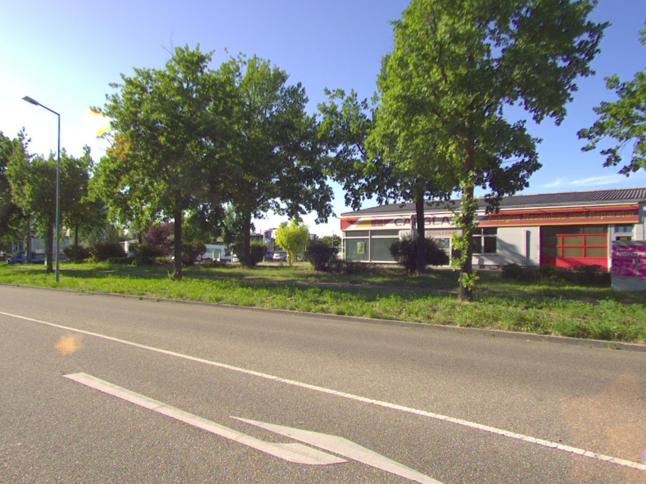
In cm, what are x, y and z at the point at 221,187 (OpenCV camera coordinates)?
(-402, -208, 1771)

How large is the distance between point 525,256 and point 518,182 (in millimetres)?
11346

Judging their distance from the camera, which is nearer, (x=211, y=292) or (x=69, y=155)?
(x=211, y=292)

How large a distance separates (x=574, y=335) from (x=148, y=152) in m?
14.3

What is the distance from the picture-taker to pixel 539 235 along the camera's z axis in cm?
2933

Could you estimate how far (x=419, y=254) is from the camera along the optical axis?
21.8 metres

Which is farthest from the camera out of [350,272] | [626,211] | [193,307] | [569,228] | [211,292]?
[569,228]

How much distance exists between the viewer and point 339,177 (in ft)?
67.8

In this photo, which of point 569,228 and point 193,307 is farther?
point 569,228

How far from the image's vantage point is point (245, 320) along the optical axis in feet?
37.0

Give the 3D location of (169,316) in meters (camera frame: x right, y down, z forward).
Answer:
(-4.07, 1.91, 11.78)

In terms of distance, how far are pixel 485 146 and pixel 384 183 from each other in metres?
8.36

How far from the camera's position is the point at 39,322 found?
10.00m

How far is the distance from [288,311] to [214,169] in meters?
7.20

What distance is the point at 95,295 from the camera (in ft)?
57.7

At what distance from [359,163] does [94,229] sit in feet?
103

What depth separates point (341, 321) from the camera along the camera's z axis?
11.4 m

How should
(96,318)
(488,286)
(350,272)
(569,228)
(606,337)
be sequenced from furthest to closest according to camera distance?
(569,228) > (350,272) > (488,286) > (96,318) > (606,337)

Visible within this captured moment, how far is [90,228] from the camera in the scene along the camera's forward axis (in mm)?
40820

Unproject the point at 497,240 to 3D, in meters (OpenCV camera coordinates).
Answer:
(11.36, -0.07, 30.72)

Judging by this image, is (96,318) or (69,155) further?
(69,155)

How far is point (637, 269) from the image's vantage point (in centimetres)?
1580

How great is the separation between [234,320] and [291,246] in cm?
2895
